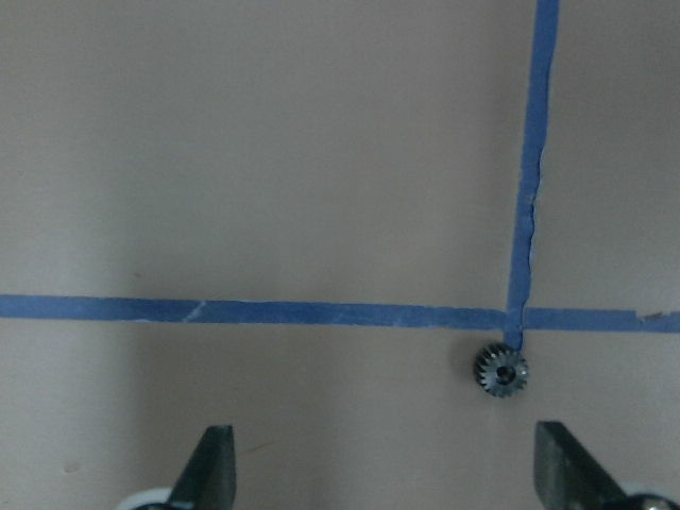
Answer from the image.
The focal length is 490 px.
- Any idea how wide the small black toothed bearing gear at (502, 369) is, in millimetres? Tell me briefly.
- Somewhere near 25 millimetres.
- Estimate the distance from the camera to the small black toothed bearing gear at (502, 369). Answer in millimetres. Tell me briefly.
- Looks like 218 millimetres.
